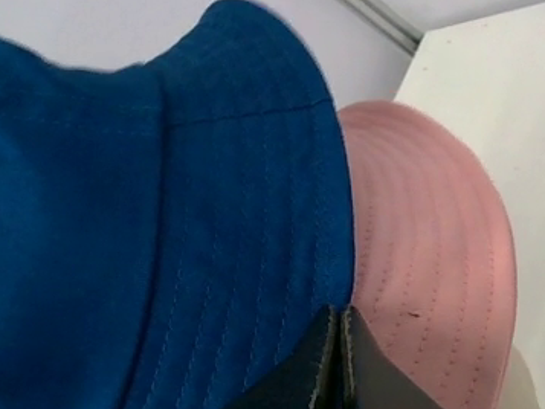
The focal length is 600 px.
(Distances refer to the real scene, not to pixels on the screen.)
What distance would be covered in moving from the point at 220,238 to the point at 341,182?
0.04 metres

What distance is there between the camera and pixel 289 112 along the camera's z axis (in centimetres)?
17.0

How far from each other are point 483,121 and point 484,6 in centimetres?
18.7

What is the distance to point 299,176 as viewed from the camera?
15.9 centimetres

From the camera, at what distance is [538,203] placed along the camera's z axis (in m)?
0.57

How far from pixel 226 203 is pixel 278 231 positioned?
0.65 inches

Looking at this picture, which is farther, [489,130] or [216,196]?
[489,130]

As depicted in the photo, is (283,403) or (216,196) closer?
(283,403)

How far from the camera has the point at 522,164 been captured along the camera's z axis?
24.10 inches

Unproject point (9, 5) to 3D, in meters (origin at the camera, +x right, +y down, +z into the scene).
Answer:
(-0.307, -0.234, 0.762)

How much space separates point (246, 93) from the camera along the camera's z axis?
0.18 m

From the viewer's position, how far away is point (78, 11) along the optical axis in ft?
2.59

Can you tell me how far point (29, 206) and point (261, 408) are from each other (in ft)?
0.32

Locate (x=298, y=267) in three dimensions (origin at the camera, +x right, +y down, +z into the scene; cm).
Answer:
(0.7, 1.6, 15.1)

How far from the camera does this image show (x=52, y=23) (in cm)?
78.0

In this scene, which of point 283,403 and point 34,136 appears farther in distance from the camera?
point 34,136

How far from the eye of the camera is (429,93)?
82.9 centimetres

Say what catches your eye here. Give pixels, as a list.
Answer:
- pink hat (432, 257)
